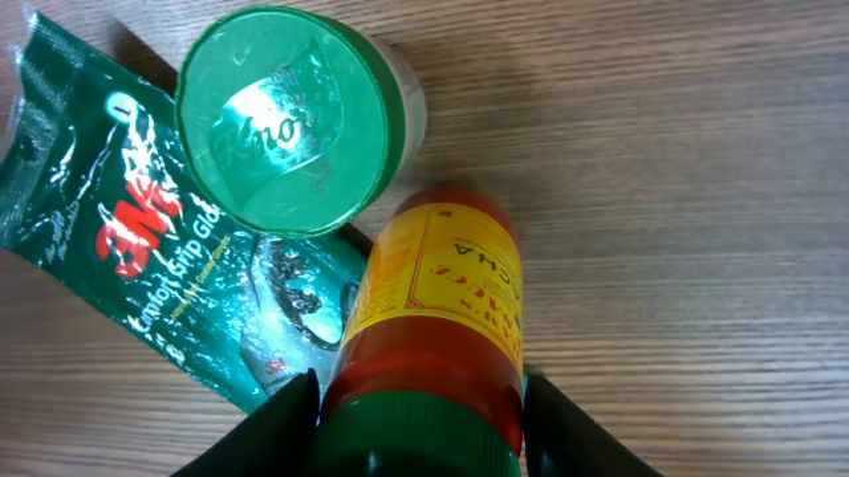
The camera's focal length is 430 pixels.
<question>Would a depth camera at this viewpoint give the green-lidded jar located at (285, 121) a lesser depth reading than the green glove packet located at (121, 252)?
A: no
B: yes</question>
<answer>B: yes</answer>
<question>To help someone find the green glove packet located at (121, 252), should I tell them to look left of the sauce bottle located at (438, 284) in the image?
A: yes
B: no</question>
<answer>A: yes</answer>
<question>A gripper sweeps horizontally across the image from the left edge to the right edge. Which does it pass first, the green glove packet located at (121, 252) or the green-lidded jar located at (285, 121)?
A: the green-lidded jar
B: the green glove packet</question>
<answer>B: the green glove packet</answer>
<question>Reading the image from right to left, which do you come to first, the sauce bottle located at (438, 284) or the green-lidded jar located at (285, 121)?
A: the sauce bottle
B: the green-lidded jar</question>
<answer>A: the sauce bottle</answer>
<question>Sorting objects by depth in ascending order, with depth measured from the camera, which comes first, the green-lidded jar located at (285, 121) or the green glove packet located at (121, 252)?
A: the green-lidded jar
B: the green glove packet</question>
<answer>A: the green-lidded jar</answer>
